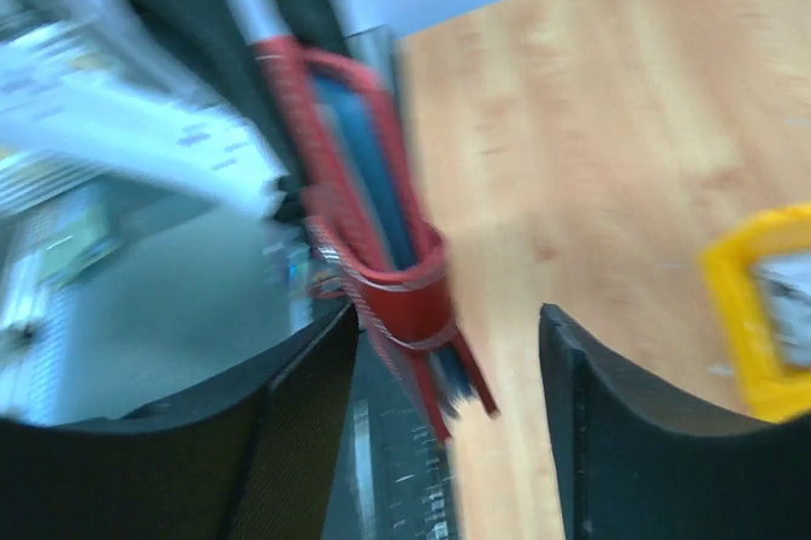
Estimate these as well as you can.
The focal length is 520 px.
the red outer cover at pixel (401, 298) offset from gripper (L/R) ... left 10 mm
